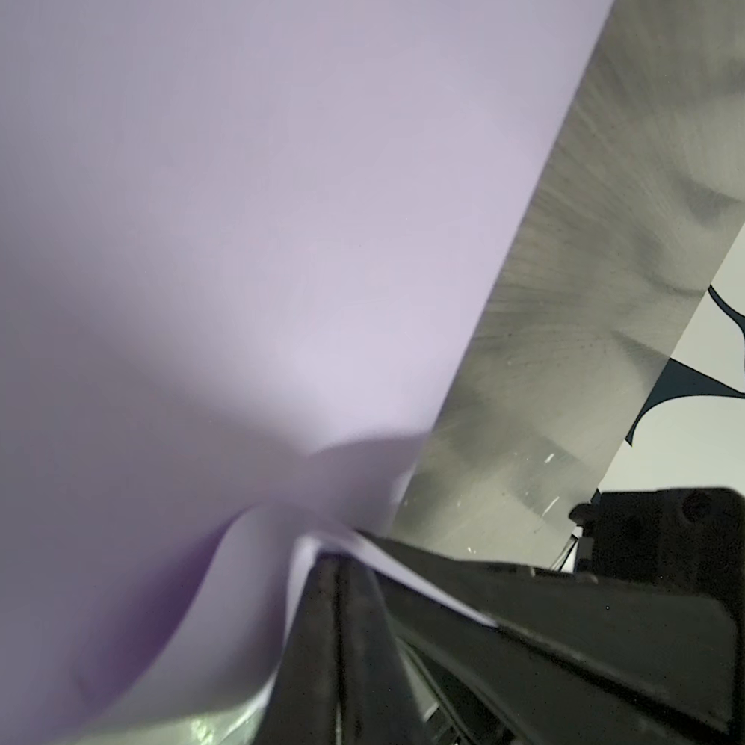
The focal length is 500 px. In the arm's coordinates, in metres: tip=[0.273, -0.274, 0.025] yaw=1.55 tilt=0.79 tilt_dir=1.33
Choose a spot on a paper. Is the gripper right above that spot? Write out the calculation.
Paper: pixel (110, 155)
Going straight down, the gripper lands at: (289, 555)
Error right in the picture ~ -0.015 m
Error up in the picture ~ 0.080 m
Picture right, in the arm's axes = (cos(yaw), sin(yaw)) = (cos(1.55), sin(1.55)) = (0.021, 1.000)
Picture up, in the arm's axes = (-sin(yaw), cos(yaw)) = (-1.000, 0.021)
Move = error right * picture right + error up * picture up = -0.015 * (0.021, 1.000) + 0.080 * (-1.000, 0.021) = (-0.080, -0.013) m
New position = tip + move = (0.273, -0.274) + (-0.080, -0.013) = (0.193, -0.287) m
Distance to move = sqrt((-0.080)**2 + (-0.013)**2) = 0.081 m
Lined up (within 0.02 m)? 0.081 >= 0.02, so no
